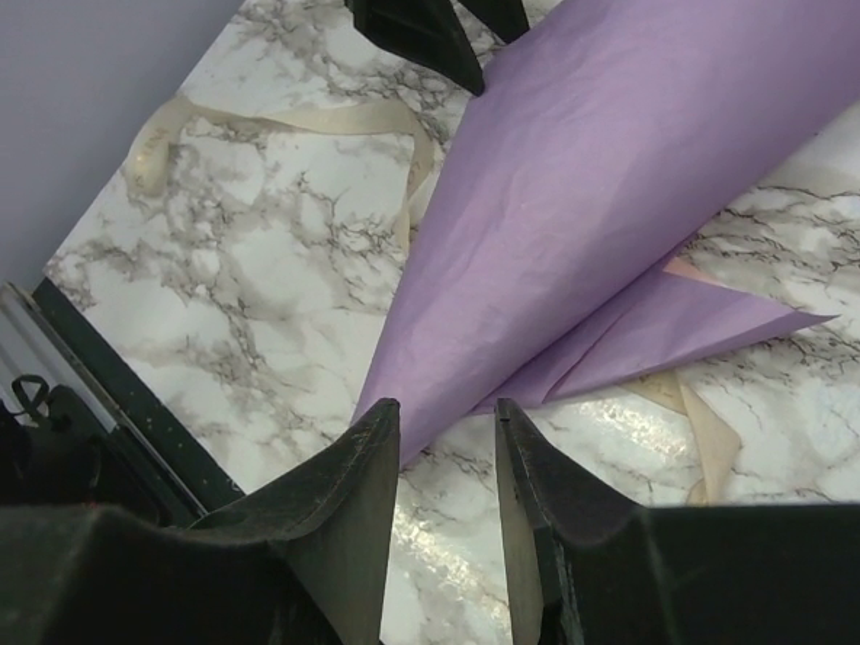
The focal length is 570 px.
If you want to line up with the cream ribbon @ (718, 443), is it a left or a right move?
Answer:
It's right for the cream ribbon @ (718, 443).
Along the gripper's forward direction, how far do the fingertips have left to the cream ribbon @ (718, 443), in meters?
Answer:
About 0.063 meters along the axis.
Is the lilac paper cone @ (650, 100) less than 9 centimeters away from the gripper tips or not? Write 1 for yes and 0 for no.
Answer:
0
